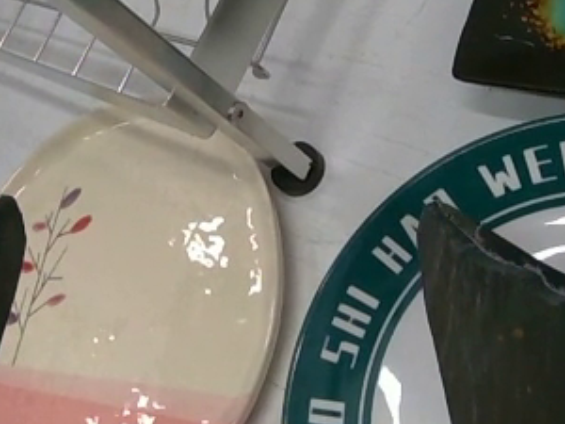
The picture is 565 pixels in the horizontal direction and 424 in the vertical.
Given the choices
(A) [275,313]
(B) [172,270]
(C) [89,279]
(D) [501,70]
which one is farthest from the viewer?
(C) [89,279]

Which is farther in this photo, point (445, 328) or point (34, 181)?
point (34, 181)

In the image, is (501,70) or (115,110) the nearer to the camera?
(501,70)

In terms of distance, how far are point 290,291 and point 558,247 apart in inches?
4.21

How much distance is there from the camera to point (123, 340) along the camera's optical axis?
1.118 feet

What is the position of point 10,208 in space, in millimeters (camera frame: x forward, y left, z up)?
(143, 53, 1)

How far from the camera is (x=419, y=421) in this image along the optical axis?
10.19 inches

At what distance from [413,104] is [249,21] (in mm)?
77

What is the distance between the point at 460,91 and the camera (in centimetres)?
29.9

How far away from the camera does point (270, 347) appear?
29.7 cm

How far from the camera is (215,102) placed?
265 millimetres

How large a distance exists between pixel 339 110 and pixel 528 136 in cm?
9.4

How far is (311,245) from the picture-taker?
1.020 feet

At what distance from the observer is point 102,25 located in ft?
0.724

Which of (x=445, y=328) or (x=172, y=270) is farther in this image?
(x=172, y=270)

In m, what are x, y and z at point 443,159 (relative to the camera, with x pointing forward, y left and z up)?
(0.267, -0.058, 0.019)

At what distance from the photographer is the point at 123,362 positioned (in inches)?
13.23

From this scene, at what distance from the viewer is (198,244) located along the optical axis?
33.7cm

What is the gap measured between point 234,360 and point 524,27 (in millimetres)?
171

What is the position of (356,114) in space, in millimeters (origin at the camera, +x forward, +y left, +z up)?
(321, -32, 43)

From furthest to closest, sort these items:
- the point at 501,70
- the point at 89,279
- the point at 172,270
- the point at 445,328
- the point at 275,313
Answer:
the point at 89,279, the point at 172,270, the point at 275,313, the point at 501,70, the point at 445,328

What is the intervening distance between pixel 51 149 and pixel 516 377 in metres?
0.354
